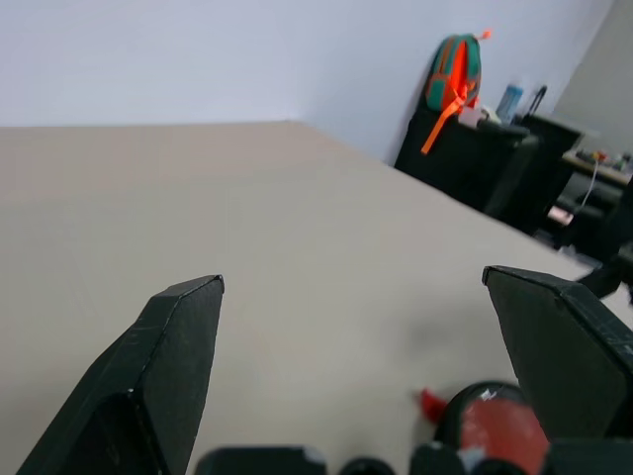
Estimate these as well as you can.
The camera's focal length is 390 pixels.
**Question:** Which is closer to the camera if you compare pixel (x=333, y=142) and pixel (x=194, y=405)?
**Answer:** pixel (x=194, y=405)

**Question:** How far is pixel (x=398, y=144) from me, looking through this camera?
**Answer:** 1224 millimetres

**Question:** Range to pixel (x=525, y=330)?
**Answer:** 86 millimetres

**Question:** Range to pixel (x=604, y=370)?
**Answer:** 63 millimetres

